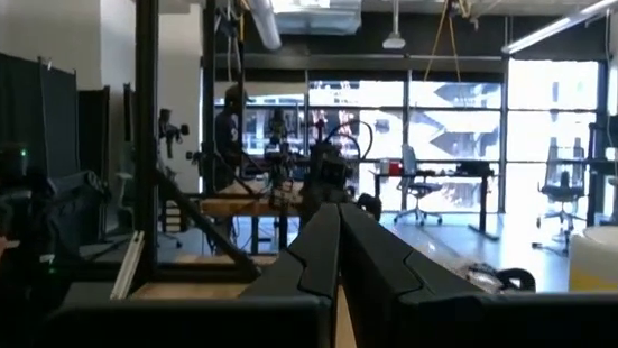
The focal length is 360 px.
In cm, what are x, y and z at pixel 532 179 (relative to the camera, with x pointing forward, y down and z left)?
(445.3, 6.1, -274.1)

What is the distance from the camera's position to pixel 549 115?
4.43 m

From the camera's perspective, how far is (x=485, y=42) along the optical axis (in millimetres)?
4437

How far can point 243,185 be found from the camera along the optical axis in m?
2.04

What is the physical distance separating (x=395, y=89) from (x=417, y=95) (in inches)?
11.79

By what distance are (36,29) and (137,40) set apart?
11.900 ft

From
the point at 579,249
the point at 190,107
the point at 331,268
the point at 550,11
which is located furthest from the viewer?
the point at 550,11

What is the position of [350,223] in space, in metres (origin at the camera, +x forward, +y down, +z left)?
(0.092, 0.012, -0.010)

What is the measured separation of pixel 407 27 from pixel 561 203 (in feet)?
8.90

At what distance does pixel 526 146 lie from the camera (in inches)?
175.17

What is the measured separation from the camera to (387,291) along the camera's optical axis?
6.6cm

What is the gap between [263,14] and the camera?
3528 mm

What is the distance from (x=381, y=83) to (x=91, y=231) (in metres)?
3.57

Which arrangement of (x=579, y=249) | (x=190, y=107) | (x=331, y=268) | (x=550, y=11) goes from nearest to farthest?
1. (x=331, y=268)
2. (x=579, y=249)
3. (x=190, y=107)
4. (x=550, y=11)

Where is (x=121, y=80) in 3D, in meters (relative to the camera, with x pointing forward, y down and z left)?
(3.693, -0.960, 1.919)

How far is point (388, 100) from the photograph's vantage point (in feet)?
14.76

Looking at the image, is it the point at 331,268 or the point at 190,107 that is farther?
the point at 190,107

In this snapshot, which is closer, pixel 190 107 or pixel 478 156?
pixel 190 107

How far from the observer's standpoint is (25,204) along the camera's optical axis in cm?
73.5

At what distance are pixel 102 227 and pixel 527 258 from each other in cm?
401.3

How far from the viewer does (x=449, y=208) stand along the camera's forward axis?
14.572 feet

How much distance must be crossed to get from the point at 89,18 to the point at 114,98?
77.2 centimetres
